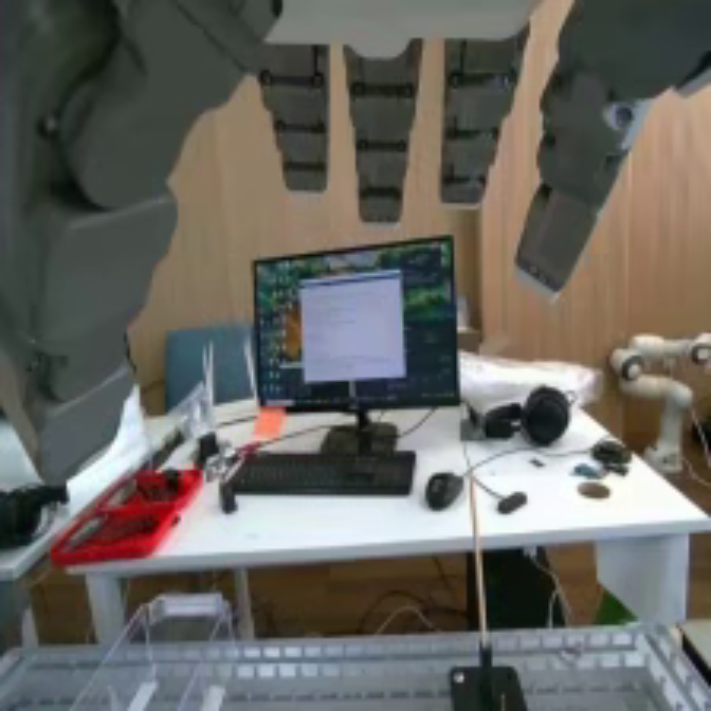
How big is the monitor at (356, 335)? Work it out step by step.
Physical span ~ 52.4 cm
Edges: (259, 340), (455, 330)
Span in the image = sqrt((455 - 259)**2 + (340 - 330)**2) = 196 px
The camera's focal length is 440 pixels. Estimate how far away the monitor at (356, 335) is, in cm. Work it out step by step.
Distance from the camera = focal length * physical span / span in the image = 440 * 52.4 / 196 = 117.6 cm
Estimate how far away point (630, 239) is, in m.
2.567
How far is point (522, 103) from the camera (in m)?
2.426
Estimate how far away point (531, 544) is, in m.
0.772
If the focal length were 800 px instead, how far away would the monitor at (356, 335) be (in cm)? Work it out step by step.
Distance from the camera = focal length * physical span / span in the image = 800 * 52.4 / 196 = 213.9 cm
